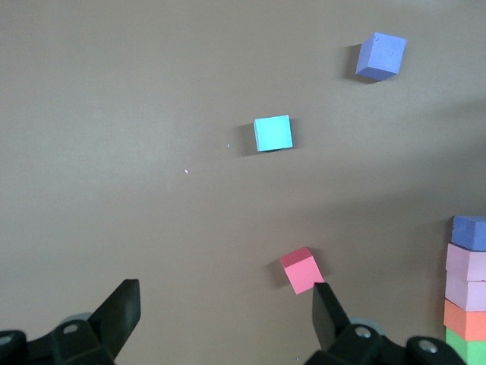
- How far is the light pink block near column 299, row 264 from the end effector fingertips, in mm? Digits only.
= 430
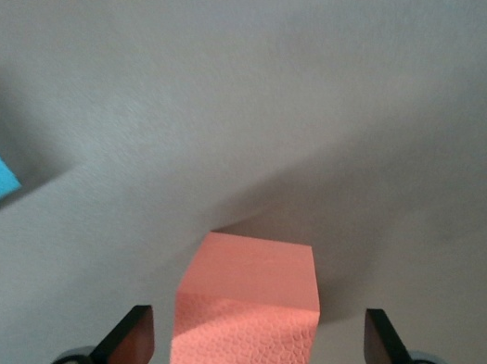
- How far is the pink block from the end effector fingertips, in mm? Digits only.
= 22
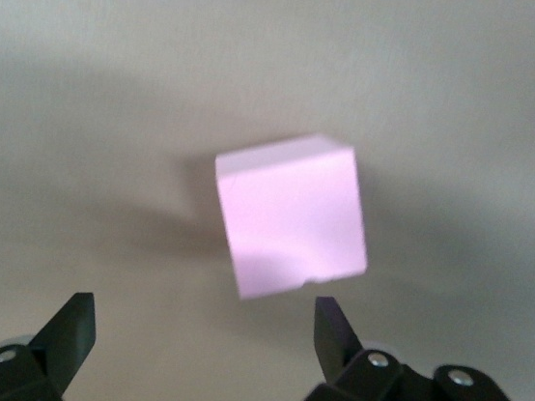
- How far is the pink block from the end effector fingertips, in mm? Digits only.
= 65
